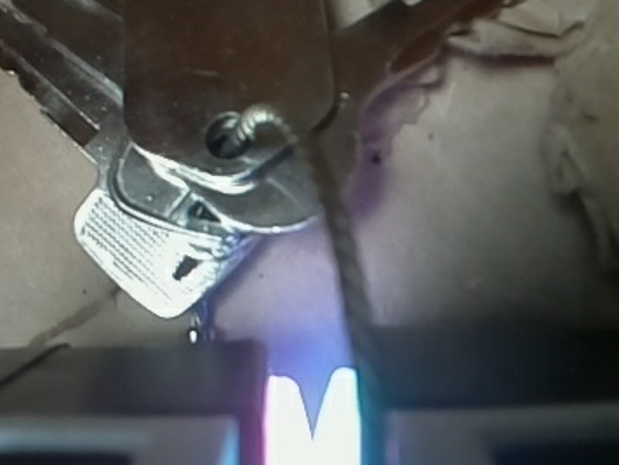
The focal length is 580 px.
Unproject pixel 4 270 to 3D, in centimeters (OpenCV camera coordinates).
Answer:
(-3.8, 0.5, 7.1)

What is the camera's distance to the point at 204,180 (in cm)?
6.3

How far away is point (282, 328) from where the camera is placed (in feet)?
0.23

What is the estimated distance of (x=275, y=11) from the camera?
6.3 cm

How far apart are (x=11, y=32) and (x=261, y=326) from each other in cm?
5.0

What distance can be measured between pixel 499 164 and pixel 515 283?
0.53 inches

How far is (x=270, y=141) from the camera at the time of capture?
0.200ft

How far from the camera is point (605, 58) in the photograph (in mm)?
64

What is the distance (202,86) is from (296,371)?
35 mm

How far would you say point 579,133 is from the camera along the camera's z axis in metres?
0.06

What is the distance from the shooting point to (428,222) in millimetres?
67

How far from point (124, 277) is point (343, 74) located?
0.115 ft

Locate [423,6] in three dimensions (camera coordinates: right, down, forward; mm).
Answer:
(13, -26, 63)

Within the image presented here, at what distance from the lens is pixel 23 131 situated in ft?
0.23

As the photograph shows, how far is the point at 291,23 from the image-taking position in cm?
6.2

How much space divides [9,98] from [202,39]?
0.03 meters

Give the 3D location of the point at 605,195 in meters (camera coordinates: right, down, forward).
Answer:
(0.033, -0.004, 0.064)

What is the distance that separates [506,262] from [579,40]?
1.06 inches
